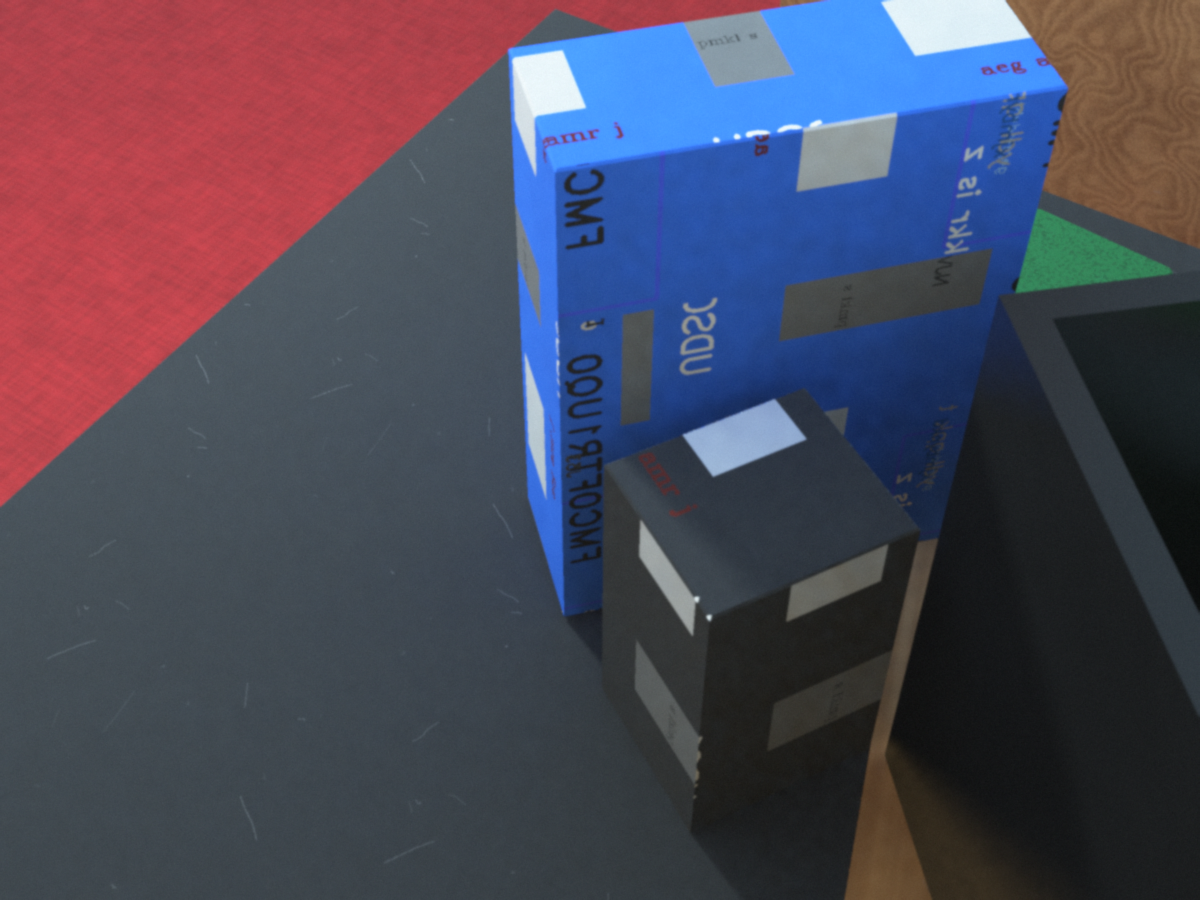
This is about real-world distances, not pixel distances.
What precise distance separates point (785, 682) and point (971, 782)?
2.53 inches

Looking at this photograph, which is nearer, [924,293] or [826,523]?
[826,523]

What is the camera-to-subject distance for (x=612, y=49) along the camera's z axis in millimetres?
507

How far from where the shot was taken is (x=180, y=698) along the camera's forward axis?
0.61 m

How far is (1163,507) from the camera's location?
0.49 metres

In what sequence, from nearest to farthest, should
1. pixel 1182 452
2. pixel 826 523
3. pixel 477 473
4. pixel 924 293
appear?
1. pixel 1182 452
2. pixel 826 523
3. pixel 924 293
4. pixel 477 473

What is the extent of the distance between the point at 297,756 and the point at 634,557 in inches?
6.05

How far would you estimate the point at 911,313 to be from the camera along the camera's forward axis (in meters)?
0.55

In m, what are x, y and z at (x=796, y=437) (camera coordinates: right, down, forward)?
(0.061, -0.004, 0.524)

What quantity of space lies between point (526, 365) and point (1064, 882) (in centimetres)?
26.1

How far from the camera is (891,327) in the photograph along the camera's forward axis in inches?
21.84

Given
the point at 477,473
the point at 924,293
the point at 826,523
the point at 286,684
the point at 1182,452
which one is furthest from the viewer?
the point at 477,473

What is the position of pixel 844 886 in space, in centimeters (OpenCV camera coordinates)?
(8.0, 14.4, 55.9)

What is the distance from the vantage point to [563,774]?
58.6cm

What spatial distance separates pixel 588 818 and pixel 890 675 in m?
0.12

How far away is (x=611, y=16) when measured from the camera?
6.417 ft

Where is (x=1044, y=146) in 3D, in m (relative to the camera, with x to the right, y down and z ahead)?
(0.134, -0.091, 0.511)

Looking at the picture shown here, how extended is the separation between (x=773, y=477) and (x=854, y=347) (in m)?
0.07

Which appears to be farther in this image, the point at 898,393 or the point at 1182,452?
the point at 898,393

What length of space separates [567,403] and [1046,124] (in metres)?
0.17

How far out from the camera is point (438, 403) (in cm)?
70.1

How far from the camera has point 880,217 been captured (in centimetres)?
51.6

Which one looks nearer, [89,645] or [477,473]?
[89,645]
